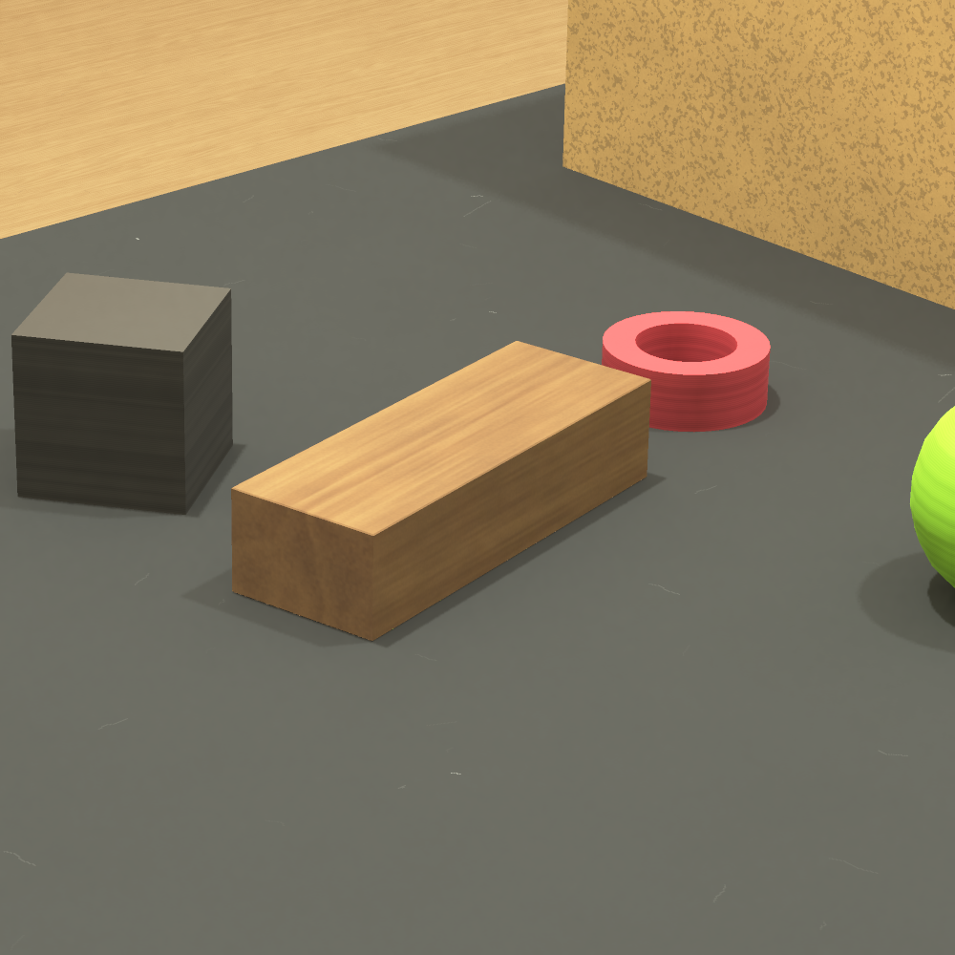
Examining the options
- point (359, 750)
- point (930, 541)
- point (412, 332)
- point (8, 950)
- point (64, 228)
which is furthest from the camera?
point (64, 228)

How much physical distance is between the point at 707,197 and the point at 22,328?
0.326 m

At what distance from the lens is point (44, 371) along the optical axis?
3.181 ft

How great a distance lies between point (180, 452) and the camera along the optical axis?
3.186 ft

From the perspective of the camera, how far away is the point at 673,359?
1.076 metres

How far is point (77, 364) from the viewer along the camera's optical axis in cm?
96.6

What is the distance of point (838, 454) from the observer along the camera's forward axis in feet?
3.374

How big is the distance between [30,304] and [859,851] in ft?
1.380

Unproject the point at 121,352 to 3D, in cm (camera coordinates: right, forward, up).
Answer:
(-10.1, 96.2, 3.5)

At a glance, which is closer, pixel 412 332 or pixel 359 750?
pixel 359 750

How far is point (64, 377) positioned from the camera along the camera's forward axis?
969 mm

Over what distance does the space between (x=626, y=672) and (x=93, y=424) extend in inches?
7.14

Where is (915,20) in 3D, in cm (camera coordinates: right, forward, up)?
(14.5, 111.7, 15.1)

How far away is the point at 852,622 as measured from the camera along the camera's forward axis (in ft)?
3.037

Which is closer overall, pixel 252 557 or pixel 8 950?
pixel 8 950

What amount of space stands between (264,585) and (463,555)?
56 millimetres

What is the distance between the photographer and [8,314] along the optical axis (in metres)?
1.117
